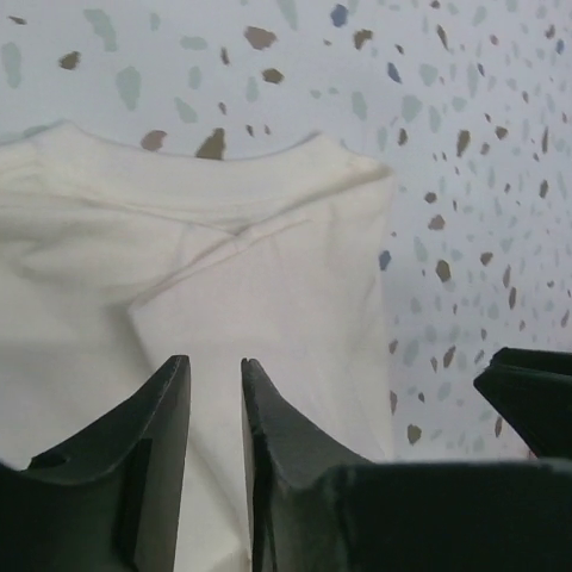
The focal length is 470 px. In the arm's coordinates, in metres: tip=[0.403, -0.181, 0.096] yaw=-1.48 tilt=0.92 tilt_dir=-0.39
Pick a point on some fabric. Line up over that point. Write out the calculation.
Fabric: at (101, 259)
Where the gripper would land: (124, 331)
Offset right in the picture ≈ -0.010 m
Offset up in the picture ≈ 0.034 m
Picture right, in the arm's axes = (cos(yaw), sin(yaw)) = (cos(-1.48), sin(-1.48)) = (0.091, -0.996)
Picture up, in the arm's axes = (-sin(yaw), cos(yaw)) = (0.996, 0.091)
Move = offset right * picture right + offset up * picture up = -0.010 * (0.091, -0.996) + 0.034 * (0.996, 0.091) = (0.033, 0.013) m
New position = tip + move = (0.403, -0.181) + (0.033, 0.013) = (0.436, -0.168) m
Length of the move = sqrt(0.033^2 + 0.013^2) = 0.035 m
Already lined up (within 0.02 m)? 0.035 >= 0.02, so no
